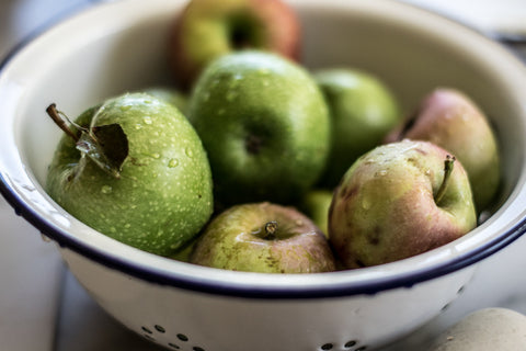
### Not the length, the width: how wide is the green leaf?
roughly 2 centimeters

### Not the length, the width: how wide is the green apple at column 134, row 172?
roughly 6 centimeters

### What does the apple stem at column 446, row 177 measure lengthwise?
Approximately 2 centimeters.

